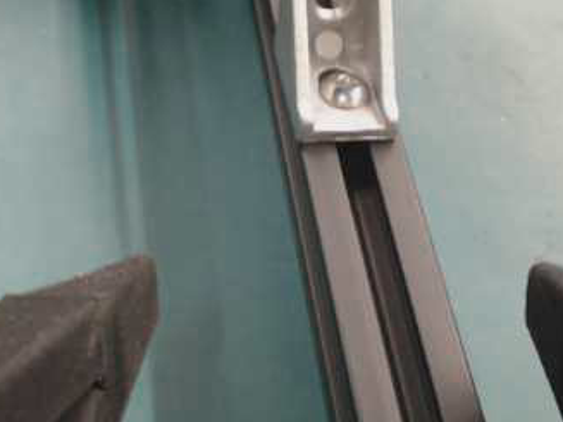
Q: Estimate the camera's range to pixel (x=352, y=97). Use mm.
A: 204
Q: Give me the range from the camera to the fitting located at (x=340, y=38). Use mm.
A: 208
Q: Estimate the distance between the camera and pixel (x=200, y=271). Use mm.
A: 223
Q: quick check: pixel (x=178, y=398) or pixel (x=343, y=414) closer to cam?
A: pixel (x=343, y=414)
Q: Assess if pixel (x=281, y=367) is at a larger distance from the camera than pixel (x=74, y=50). Yes or no?
A: no
Q: Are the camera and pixel (x=45, y=200) more than 400mm apart? Yes or no?
A: no
